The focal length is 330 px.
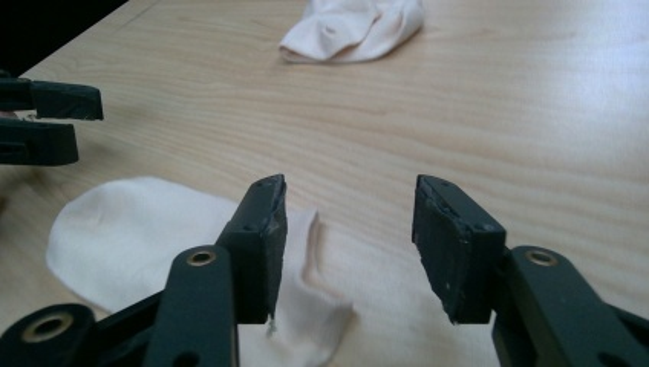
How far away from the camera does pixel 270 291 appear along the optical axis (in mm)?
77

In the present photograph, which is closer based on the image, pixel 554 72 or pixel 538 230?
pixel 538 230

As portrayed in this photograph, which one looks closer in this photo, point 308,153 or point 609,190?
point 609,190

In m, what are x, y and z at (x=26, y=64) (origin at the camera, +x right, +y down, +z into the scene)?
(-0.435, -0.175, 0.484)

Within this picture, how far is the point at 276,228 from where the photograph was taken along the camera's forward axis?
0.083 m

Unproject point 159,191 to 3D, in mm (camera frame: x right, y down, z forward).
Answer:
(-97, 4, 196)

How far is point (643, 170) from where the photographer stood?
0.142 m

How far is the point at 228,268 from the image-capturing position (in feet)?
0.218

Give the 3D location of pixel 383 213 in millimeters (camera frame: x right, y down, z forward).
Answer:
(30, 14, 163)

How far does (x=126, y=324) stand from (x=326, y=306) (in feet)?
0.281

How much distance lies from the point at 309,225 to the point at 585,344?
121mm

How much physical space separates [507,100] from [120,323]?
202mm

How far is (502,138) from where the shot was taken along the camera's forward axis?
17.1cm

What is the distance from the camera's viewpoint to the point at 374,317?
13.5 cm

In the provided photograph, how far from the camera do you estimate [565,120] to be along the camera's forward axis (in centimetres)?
16.7

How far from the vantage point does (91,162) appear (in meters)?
0.254

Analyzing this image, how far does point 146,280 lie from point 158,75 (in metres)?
0.223

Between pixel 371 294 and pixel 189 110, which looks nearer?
pixel 371 294

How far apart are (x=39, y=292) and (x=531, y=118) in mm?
288

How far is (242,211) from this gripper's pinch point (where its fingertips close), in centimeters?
4.2

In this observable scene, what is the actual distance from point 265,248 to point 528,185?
0.437ft

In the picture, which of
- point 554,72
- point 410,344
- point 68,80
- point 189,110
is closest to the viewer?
point 410,344

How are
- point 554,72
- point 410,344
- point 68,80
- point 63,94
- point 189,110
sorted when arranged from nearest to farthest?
point 410,344
point 554,72
point 63,94
point 189,110
point 68,80

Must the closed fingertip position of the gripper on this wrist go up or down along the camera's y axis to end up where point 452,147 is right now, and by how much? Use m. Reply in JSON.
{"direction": "up", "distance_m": 0.028}

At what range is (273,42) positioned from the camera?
296mm

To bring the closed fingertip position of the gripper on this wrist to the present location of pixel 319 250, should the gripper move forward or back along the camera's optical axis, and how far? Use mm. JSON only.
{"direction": "forward", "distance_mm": 47}

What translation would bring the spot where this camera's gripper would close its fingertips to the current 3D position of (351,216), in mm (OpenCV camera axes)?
(5, 8, 54)
